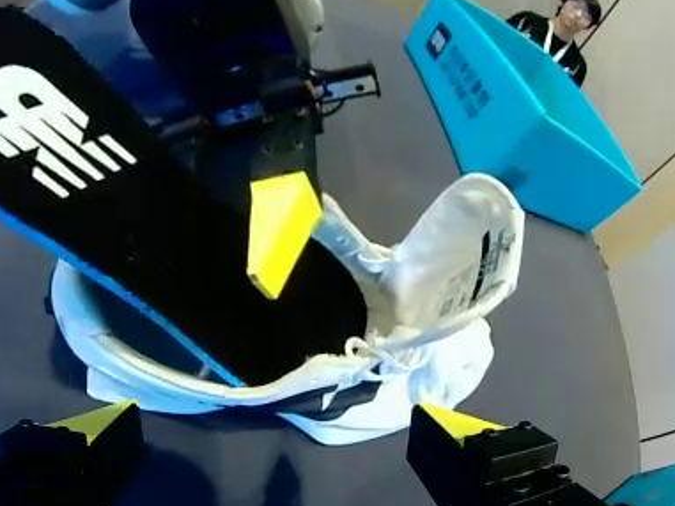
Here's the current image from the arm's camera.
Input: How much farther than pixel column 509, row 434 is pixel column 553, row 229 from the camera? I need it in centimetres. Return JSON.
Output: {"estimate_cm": 41.5}
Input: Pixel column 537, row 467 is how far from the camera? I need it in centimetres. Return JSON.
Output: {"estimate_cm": 7.1}
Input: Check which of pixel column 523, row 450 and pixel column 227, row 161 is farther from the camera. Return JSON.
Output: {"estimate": "pixel column 227, row 161"}
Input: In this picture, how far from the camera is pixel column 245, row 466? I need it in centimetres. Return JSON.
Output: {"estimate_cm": 20.1}
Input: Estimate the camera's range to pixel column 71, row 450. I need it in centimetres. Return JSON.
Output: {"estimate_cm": 5.6}
